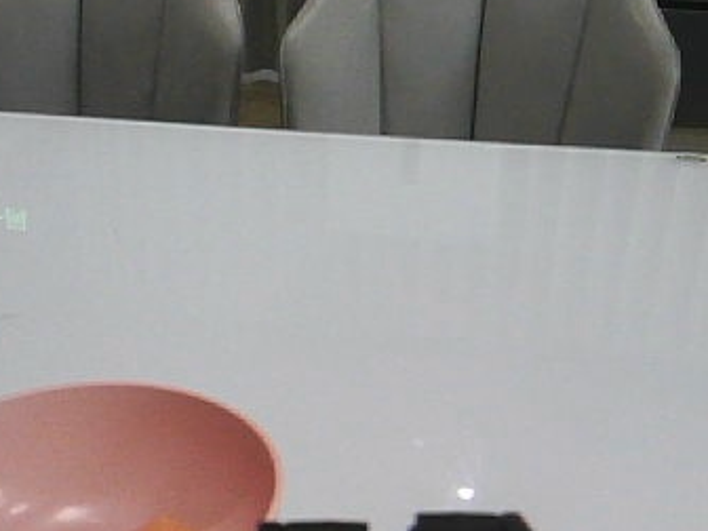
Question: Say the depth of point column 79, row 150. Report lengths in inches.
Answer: Approx. 34 inches

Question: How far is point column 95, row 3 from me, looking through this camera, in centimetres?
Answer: Approx. 141 centimetres

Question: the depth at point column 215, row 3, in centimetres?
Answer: Approx. 131 centimetres

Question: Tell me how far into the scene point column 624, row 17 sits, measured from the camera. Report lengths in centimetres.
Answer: Approx. 125 centimetres

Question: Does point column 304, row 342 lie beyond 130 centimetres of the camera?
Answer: Nope

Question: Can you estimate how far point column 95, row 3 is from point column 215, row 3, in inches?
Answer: Approx. 8 inches

